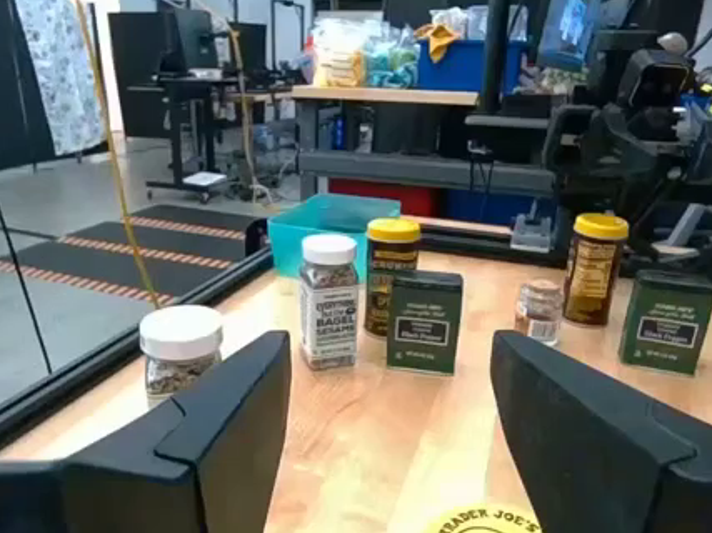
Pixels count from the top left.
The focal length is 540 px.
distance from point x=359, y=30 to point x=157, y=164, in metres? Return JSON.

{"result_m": 2.962}

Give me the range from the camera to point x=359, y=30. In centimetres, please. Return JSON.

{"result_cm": 222.5}

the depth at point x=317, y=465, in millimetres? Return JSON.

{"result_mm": 365}

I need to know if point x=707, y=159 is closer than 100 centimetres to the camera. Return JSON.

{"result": true}

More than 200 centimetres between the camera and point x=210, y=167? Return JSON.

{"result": true}

